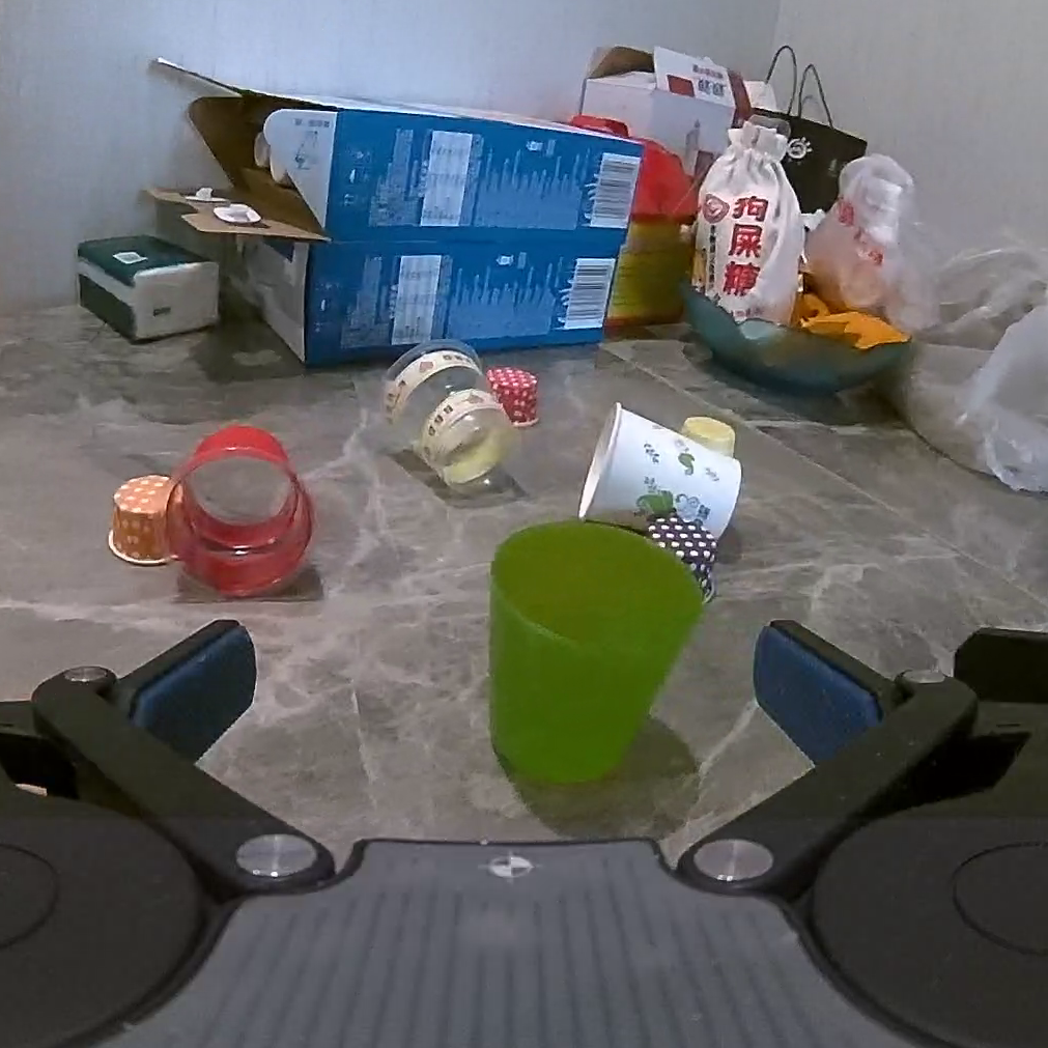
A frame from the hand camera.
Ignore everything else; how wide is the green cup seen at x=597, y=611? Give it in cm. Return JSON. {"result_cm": 6.5}
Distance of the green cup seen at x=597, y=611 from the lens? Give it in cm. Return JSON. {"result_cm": 27.5}
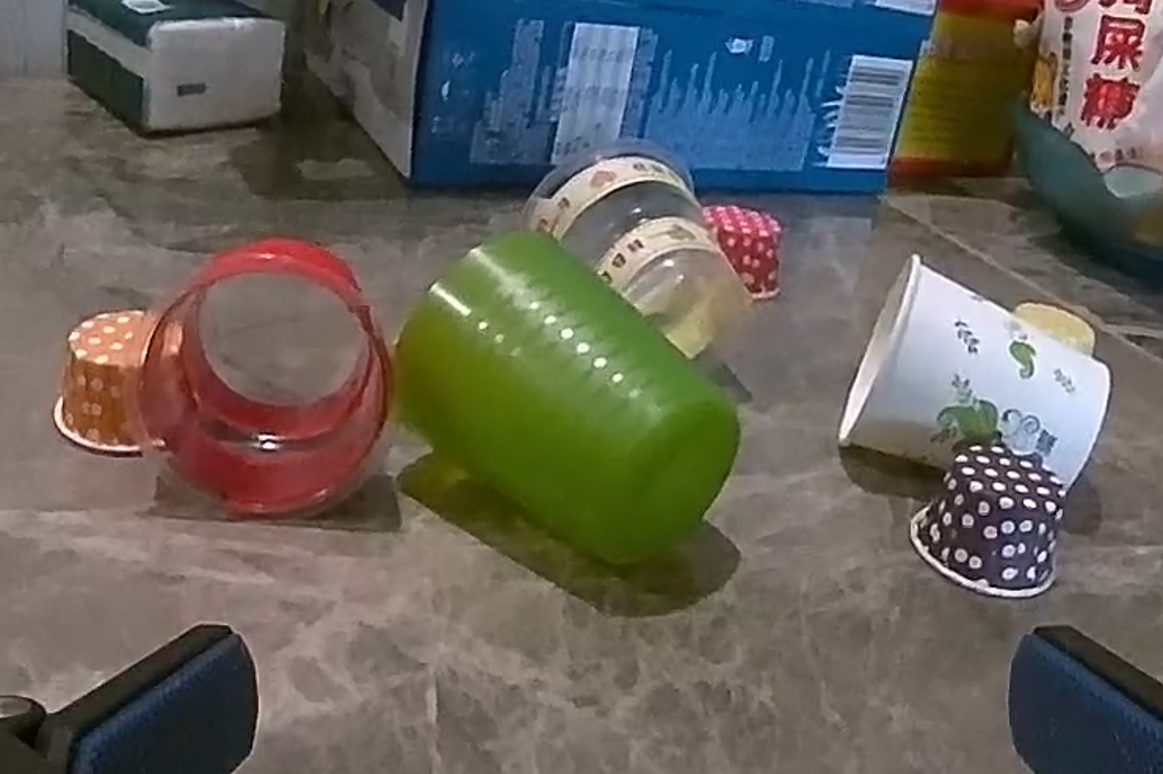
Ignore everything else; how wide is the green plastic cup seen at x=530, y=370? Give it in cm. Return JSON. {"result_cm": 6.2}
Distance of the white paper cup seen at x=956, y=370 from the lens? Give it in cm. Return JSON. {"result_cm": 37.8}
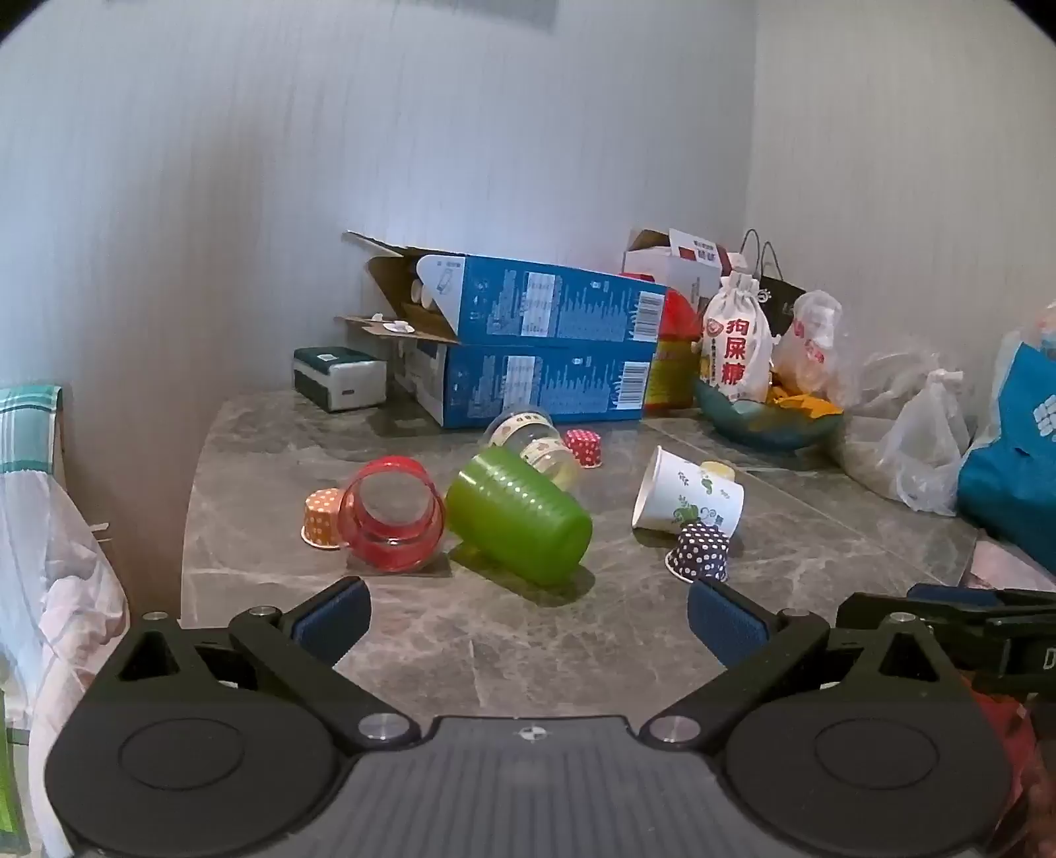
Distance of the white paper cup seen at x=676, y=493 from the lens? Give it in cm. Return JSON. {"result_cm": 37.6}
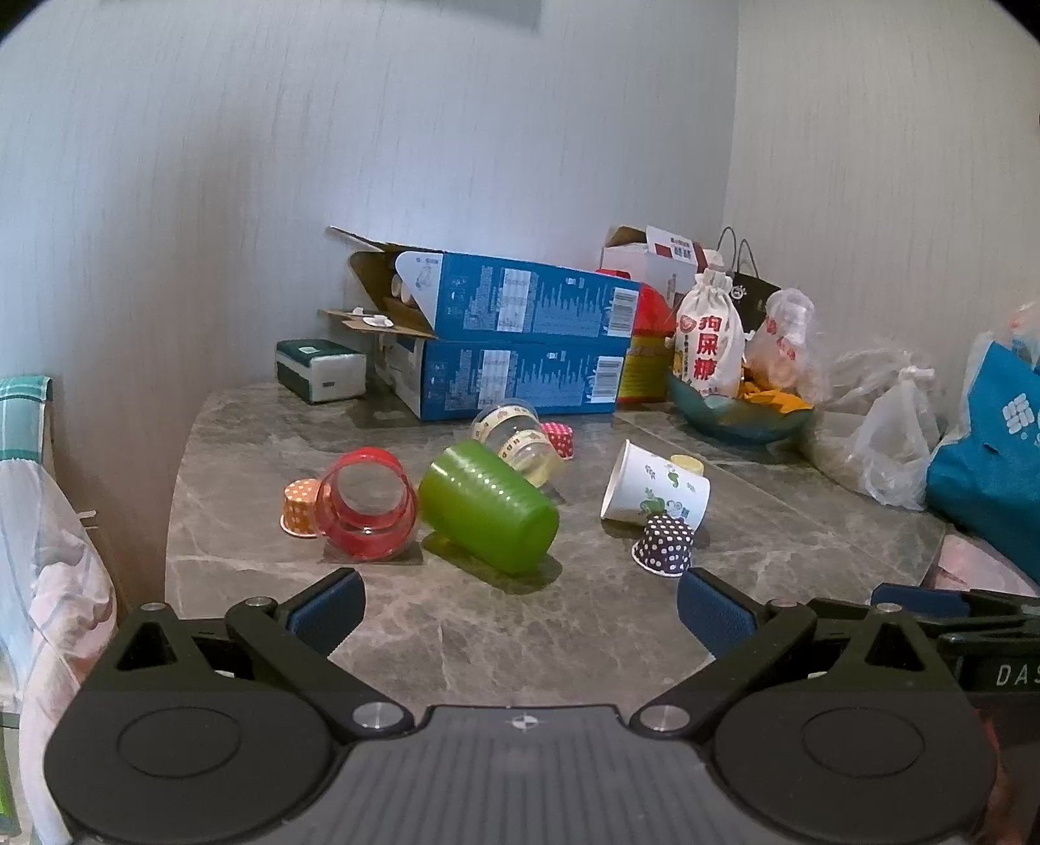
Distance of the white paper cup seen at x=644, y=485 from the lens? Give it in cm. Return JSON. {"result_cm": 38.6}
